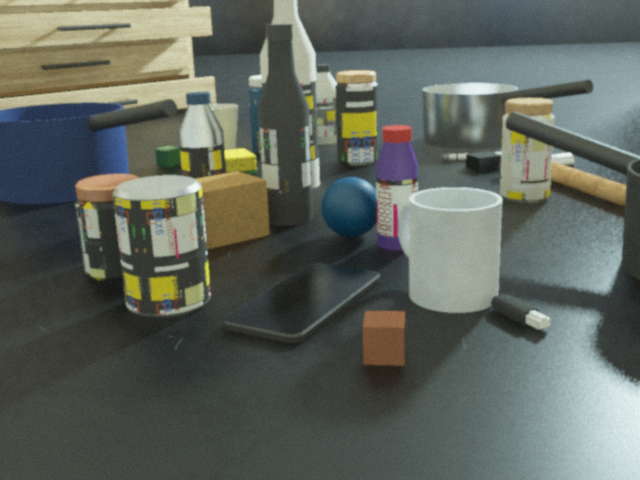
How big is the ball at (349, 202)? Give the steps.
Actual size ≈ 6.3 cm
Edge pixels: (349, 178), (349, 236)
Apparent size = 236 - 178 = 58 px
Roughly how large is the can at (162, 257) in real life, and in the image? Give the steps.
Actual size ≈ 12.4 cm
Edge pixels: (156, 176), (167, 317)
Apparent size = √((167 - 156)² + (317 - 176)²) = 141 px
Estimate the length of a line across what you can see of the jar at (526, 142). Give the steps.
Actual size ≈ 13.0 cm
Edge pixels: (524, 202), (529, 98)
Apparent size = √((529 - 524)² + (202 - 98)²) = 104 px
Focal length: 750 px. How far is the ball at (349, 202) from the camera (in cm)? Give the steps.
Distance = focal length × actual size / apparent size = 750 × 6.3 / 58 = 81.5 cm
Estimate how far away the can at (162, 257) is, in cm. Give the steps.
Distance = focal length × actual size / apparent size = 750 × 12.4 / 141 = 66.0 cm
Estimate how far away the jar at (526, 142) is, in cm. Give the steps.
Distance = focal length × actual size / apparent size = 750 × 13.0 / 104 = 93.8 cm
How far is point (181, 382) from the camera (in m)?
0.529
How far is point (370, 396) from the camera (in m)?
0.501
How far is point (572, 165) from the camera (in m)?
1.105
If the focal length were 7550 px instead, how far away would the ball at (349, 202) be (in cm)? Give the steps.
Distance = focal length × actual size / apparent size = 7550 × 6.3 / 58 = 820.1 cm
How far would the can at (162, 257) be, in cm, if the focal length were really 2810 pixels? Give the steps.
Distance = focal length × actual size / apparent size = 2810 × 12.4 / 141 = 247.1 cm
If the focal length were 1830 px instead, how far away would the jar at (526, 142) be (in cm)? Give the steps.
Distance = focal length × actual size / apparent size = 1830 × 13.0 / 104 = 228.8 cm
